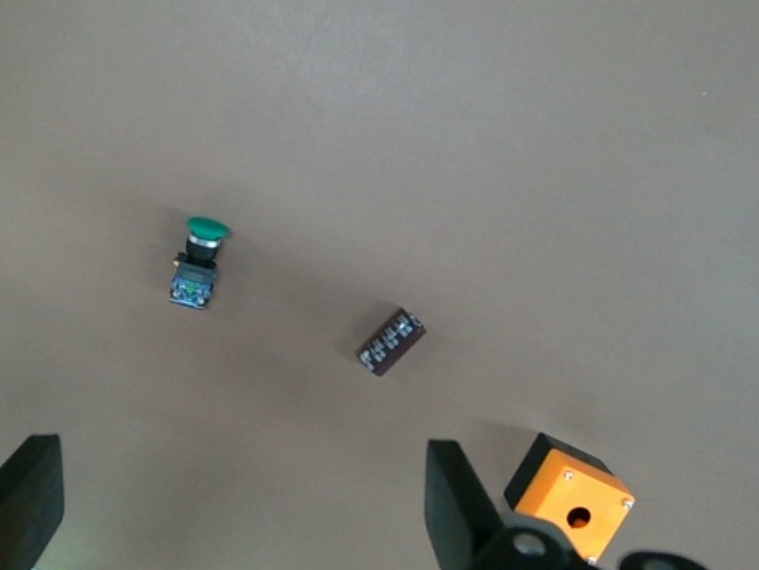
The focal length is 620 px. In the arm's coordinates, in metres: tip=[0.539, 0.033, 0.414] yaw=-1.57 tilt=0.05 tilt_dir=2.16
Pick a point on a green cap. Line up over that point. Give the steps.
Green cap: pixel (202, 227)
Spot straight below the gripper: (292, 229)
Error right in the picture ≈ -0.079 m
Error up in the picture ≈ 0.007 m
Picture right, in the arm's axes = (cos(yaw), sin(yaw)) = (cos(-1.57), sin(-1.57)) = (0.001, -1.000)
Picture up, in the arm's axes = (-sin(yaw), cos(yaw)) = (1.000, 0.001)
Move = error right × picture right + error up × picture up = -0.079 × (0.001, -1.000) + 0.007 × (1.000, 0.001) = (0.007, 0.079) m
Goal = tip + move = (0.539, 0.033) + (0.007, 0.079) = (0.546, 0.112) m
Distance to move = √(0.007² + 0.079²) = 0.079 m
Lined up before moving (within 0.02 m)? 0.079 ≥ 0.02, so no
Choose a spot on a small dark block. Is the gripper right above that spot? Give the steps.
Small dark block: pixel (395, 337)
Spot straight below the gripper: (292, 229)
Error right in the picture ≈ 0.092 m
Error up in the picture ≈ -0.095 m
Picture right, in the arm's axes = (cos(yaw), sin(yaw)) = (cos(-1.57), sin(-1.57)) = (0.001, -1.000)
Picture up, in the arm's axes = (-sin(yaw), cos(yaw)) = (1.000, 0.001)
Move = error right × picture right + error up × picture up = 0.092 × (0.001, -1.000) + (-0.095) × (1.000, 0.001) = (-0.095, -0.092) m
Goal = tip + move = (0.539, 0.033) + (-0.095, -0.092) = (0.444, -0.059) m
Distance to move = √((-0.095)² + (-0.092)²) = 0.132 m
Lined up (within 0.02 m)? 0.132 ≥ 0.02, so no
